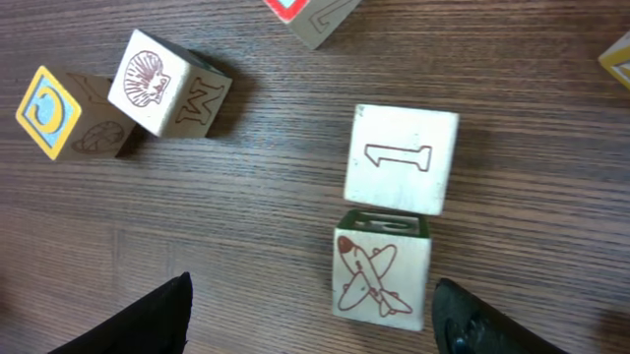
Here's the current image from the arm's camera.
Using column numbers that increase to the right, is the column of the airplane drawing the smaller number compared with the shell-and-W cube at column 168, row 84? No
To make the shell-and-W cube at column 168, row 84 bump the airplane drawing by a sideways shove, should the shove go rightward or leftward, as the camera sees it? Rightward
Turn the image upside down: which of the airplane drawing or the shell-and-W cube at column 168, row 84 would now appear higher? The airplane drawing
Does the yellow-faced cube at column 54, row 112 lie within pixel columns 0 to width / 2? Yes
